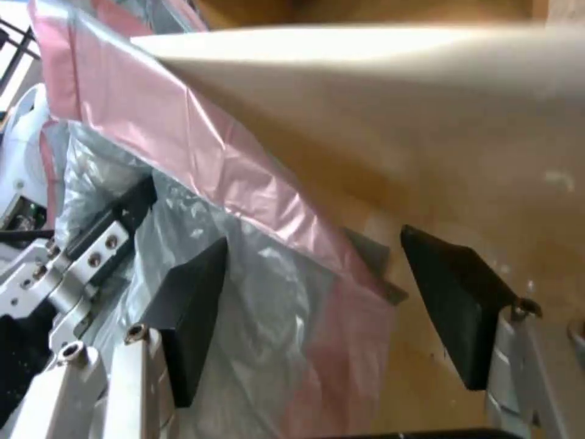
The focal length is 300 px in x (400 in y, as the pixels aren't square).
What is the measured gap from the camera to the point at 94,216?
0.150 meters

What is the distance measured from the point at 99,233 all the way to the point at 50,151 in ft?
2.964

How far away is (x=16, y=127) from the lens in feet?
3.673

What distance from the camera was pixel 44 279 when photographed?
0.128 meters

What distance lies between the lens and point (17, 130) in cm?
111.0

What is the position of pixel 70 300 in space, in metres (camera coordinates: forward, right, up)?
(0.134, -0.102, -0.027)

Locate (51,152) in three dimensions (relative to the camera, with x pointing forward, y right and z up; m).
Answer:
(0.820, -0.679, 0.145)

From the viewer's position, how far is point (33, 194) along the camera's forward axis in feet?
3.520

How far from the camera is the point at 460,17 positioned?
393 mm

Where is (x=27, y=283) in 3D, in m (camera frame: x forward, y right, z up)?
(0.128, -0.116, -0.021)

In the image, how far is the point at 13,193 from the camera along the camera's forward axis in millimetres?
1073

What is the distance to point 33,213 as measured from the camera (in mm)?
1115

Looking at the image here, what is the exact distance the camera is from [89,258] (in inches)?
5.60
